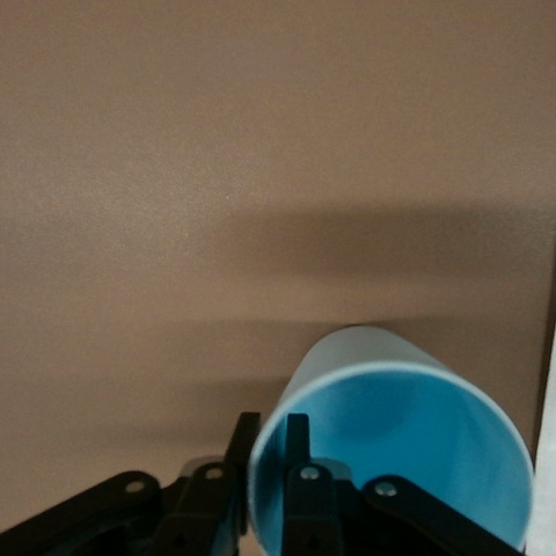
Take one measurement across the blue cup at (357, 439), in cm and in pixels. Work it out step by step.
Real size ≈ 7.8 cm
Opposite edges: (254, 443), (520, 435)
Apparent size = √((520 − 254)² + (443 − 435)²) = 266 px
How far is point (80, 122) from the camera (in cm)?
18.7
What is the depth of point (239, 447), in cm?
13.5
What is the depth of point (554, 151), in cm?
18.6
